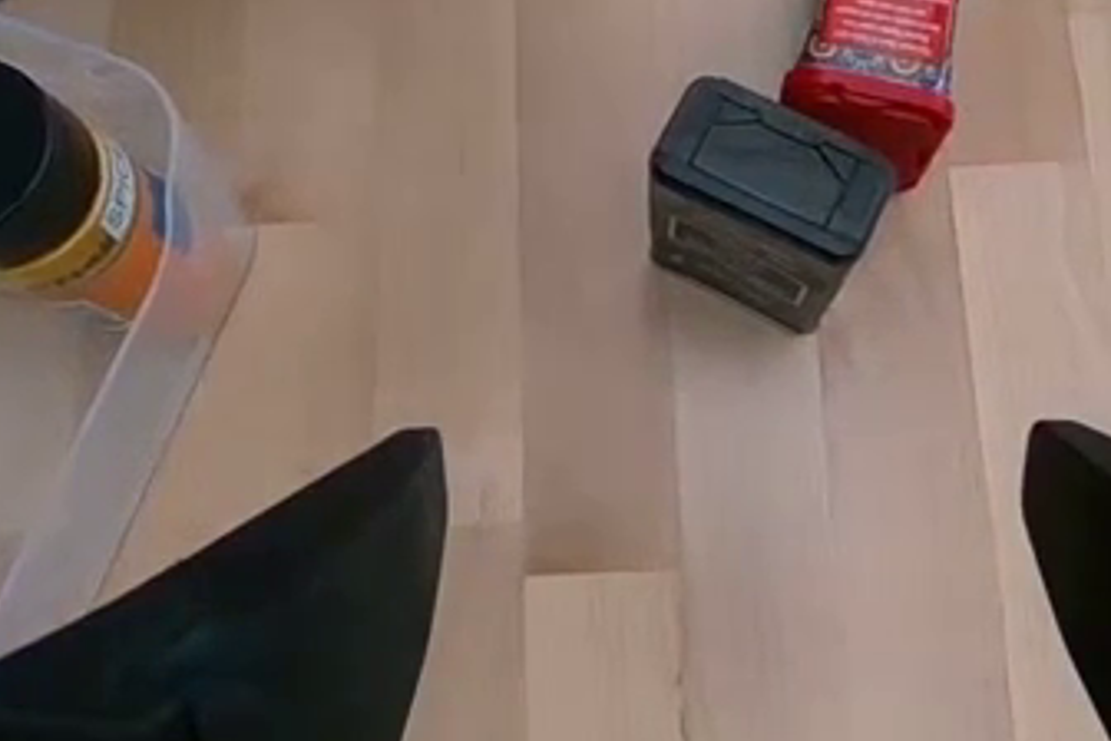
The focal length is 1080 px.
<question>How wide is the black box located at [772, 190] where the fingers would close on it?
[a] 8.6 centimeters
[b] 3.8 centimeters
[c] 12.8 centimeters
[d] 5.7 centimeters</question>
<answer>[d] 5.7 centimeters</answer>
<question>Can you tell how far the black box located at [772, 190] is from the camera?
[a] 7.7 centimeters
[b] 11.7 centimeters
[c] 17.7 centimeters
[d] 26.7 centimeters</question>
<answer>[d] 26.7 centimeters</answer>
